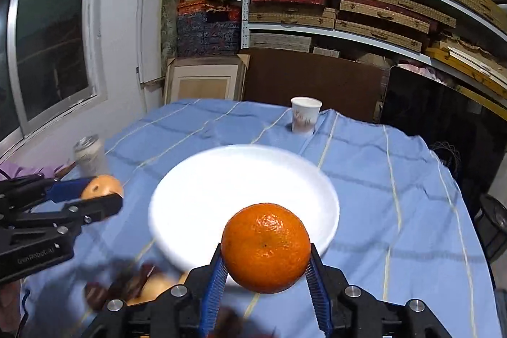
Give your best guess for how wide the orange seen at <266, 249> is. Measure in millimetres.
41 millimetres
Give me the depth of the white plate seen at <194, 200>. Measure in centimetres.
32.1 centimetres
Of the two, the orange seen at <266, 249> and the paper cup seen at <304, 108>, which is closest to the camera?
the orange
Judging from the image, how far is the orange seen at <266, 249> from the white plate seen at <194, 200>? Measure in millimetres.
252 millimetres
